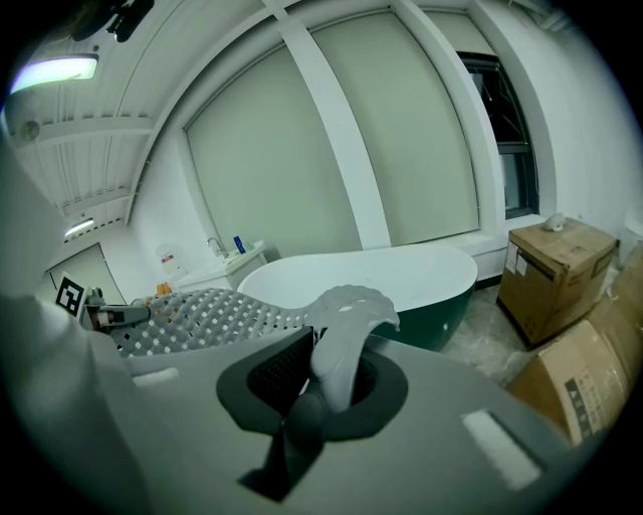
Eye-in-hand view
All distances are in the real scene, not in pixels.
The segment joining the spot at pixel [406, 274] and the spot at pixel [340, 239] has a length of fifty-eight centimetres.
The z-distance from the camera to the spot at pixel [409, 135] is seventy-nine centimetres.
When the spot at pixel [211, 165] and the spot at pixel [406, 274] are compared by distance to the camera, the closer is the spot at pixel [406, 274].
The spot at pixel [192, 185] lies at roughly one hundred thirty-five centimetres from the camera.
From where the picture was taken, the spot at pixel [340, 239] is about one hundred twenty-six centimetres away.
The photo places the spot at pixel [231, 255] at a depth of one hundred thirty-three centimetres.
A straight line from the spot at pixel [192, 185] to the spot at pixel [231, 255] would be one hundred two centimetres long.
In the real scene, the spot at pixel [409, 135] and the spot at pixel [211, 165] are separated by one hundred eighty-five centimetres, point to point.
